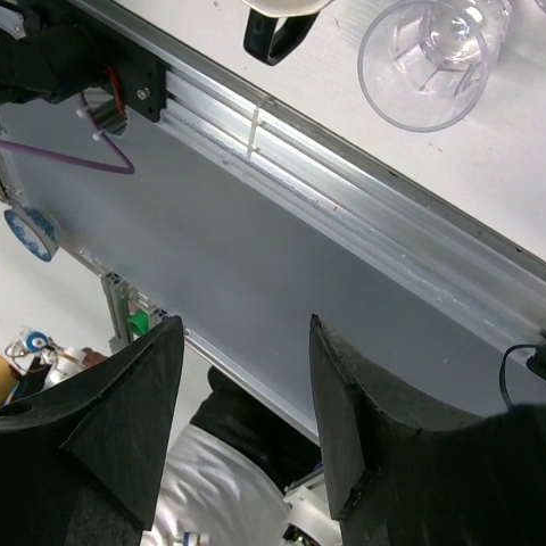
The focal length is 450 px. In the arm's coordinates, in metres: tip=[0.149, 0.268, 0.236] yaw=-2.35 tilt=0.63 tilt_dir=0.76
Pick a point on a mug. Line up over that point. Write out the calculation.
Mug: at (267, 44)
Going straight down, the gripper lands at: (432, 117)
Error right in the image ≈ -0.080 m
Error up in the image ≈ 0.031 m
Image right, in the arm's axes = (cos(yaw), sin(yaw)) = (cos(-2.35), sin(-2.35)) = (-0.703, -0.711)
Image up, in the arm's axes = (-sin(yaw), cos(yaw)) = (0.711, -0.703)
Move = error right × image right + error up × image up = -0.080 × (-0.703, -0.711) + 0.031 × (0.711, -0.703) = (0.078, 0.035) m
Goal = tip + move = (0.149, 0.268) + (0.078, 0.035) = (0.227, 0.303) m
Length of the move = √(0.078² + 0.035²) = 0.085 m
Lined up already (within 0.02 m)? 0.085 ≥ 0.02, so no
